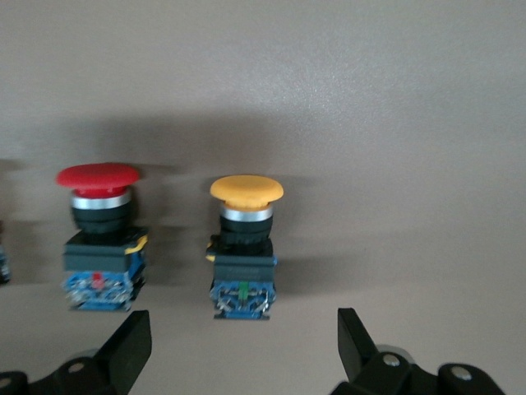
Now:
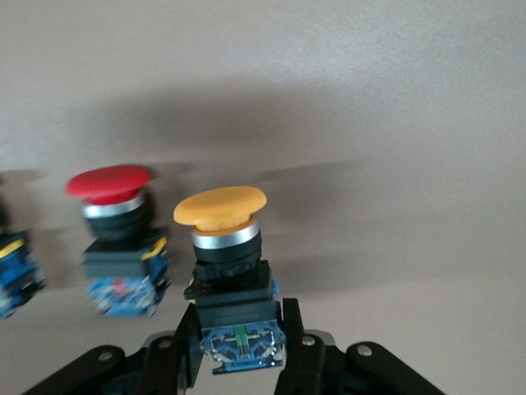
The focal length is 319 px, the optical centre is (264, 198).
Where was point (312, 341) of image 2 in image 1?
on the gripper
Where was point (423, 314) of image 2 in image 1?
[378, 321]
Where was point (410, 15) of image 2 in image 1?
[380, 60]
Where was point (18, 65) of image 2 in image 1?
[17, 57]
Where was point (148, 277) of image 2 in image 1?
[127, 273]
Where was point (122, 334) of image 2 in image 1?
[87, 334]
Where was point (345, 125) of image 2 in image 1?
[321, 145]
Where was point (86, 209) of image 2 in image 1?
[75, 200]
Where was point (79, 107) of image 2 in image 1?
[74, 104]
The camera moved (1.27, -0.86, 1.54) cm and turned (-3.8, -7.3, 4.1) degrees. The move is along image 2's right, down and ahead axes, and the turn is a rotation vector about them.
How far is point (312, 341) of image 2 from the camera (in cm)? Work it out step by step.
Same point in image 1: it moves with the camera, so can't triangulate
Depth by eye ≈ 11.5 cm
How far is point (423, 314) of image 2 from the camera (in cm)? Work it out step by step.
Same point in image 1: (378, 321)
Lens distortion: small
Without the rotation = (378, 321) rotated by (3.8, 7.3, -4.1) degrees = (431, 293)
Parallax in y = 293 - 314 = -21 px
Pixels from centre = 293 - 198 = 95 px
Depth = (focal length · move down - pixels from centre · move ahead) / parallax = (319 · (-0.86) - 95 · 1.54) / (-21) = (-274.34 - 146.3) / (-21) = -420.64 / (-21) = 20.0 cm
